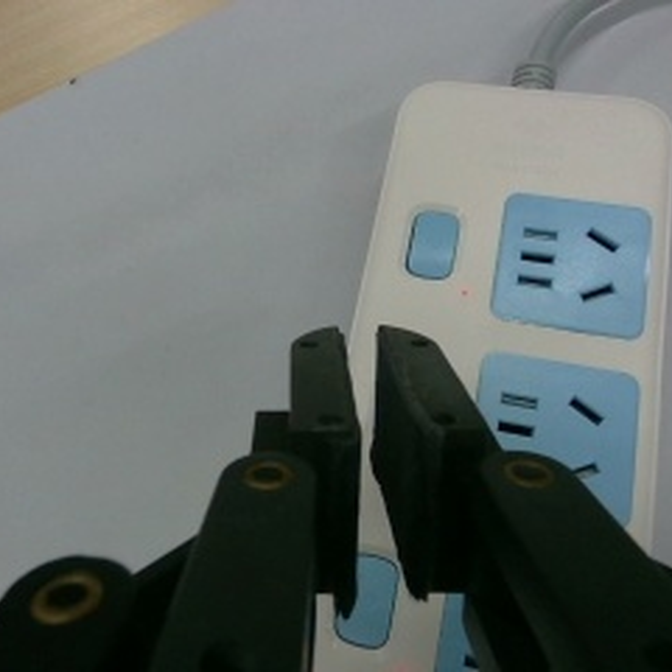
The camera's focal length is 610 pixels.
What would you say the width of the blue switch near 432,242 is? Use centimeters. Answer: 1.1 centimeters
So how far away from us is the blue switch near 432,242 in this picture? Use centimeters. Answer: 15.1 centimeters
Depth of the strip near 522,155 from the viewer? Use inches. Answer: 6.1 inches
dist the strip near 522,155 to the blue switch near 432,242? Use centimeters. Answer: 3.3 centimeters
